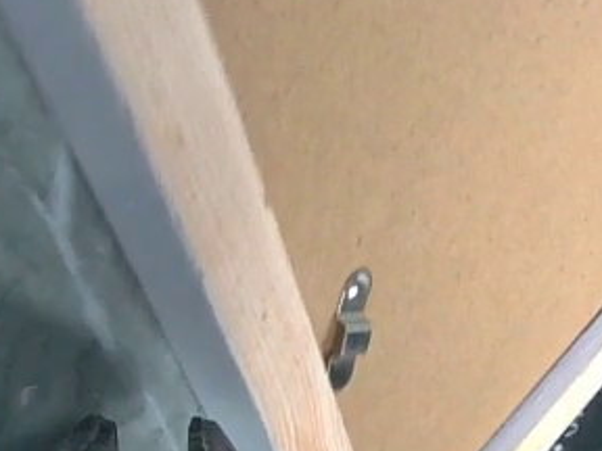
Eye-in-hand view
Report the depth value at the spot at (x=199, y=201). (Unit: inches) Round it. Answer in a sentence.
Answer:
The spot at (x=199, y=201) sits 5in from the camera.
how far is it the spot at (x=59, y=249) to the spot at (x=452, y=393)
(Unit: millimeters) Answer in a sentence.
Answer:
distance from the spot at (x=59, y=249) to the spot at (x=452, y=393) is roughly 134mm
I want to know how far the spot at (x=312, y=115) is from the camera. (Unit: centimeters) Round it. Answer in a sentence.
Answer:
The spot at (x=312, y=115) is at a depth of 16cm.
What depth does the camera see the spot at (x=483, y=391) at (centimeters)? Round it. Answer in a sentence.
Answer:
The camera sees the spot at (x=483, y=391) at a depth of 25cm.
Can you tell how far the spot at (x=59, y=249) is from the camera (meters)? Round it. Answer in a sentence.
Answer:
The distance between the lens and the spot at (x=59, y=249) is 0.13m.
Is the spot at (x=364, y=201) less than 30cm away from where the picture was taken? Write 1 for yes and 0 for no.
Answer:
1
